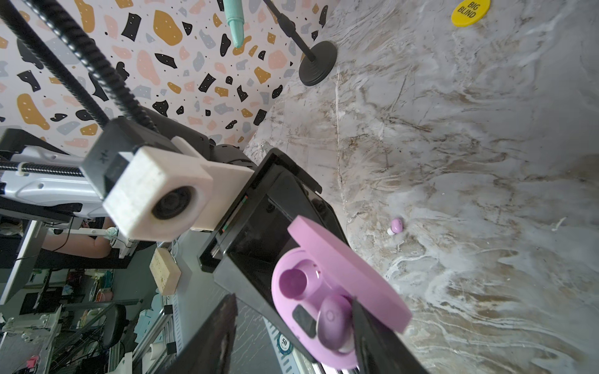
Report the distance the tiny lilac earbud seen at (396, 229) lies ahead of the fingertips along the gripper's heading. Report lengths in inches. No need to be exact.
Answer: 8 inches
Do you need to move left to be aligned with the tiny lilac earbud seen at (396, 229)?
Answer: nope
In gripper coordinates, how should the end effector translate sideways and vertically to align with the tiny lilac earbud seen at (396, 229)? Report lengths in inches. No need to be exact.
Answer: right by 6 inches, then down by 5 inches
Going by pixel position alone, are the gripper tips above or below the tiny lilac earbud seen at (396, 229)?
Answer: below
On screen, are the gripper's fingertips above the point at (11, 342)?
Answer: yep
